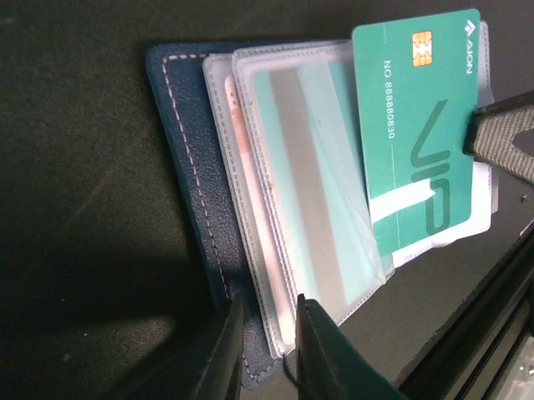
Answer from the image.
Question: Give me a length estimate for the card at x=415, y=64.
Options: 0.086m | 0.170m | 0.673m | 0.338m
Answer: 0.086m

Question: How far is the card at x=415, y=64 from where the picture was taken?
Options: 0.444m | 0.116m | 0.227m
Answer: 0.116m

